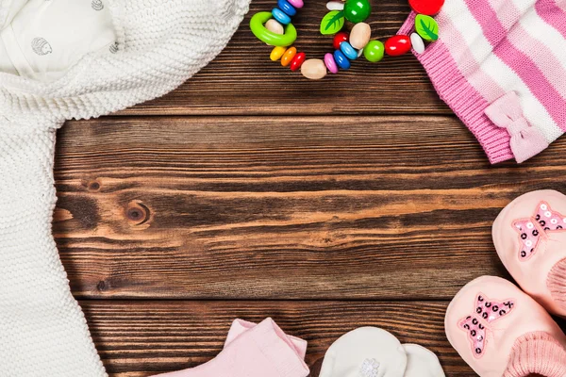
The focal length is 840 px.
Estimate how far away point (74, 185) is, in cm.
79.5
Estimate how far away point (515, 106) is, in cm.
76.6
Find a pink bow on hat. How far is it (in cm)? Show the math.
Location: (516, 127)
Endpoints: (498, 99), (535, 155)
Size in pixels = √((535 - 498)² + (155 - 99)²) = 67 px
Actual size ≈ 6.1 cm
Depth = focal length · actual size / size in pixels = 840 · 6.1 / 67 = 76.5 cm
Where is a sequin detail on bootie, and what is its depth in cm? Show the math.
Location: (484, 320)
Endpoints: (472, 352), (495, 301)
Size in pixels = √((495 - 472)² + (352 - 301)²) = 56 px
Actual size ≈ 5.3 cm
Depth = focal length · actual size / size in pixels = 840 · 5.3 / 56 = 79.5 cm
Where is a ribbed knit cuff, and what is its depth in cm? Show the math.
Location: (462, 97)
Endpoints: (407, 18), (506, 159)
Size in pixels = √((506 - 407)² + (159 - 18)²) = 172 px
Actual size ≈ 15.9 cm
Depth = focal length · actual size / size in pixels = 840 · 15.9 / 172 = 77.7 cm
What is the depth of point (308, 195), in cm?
79.1
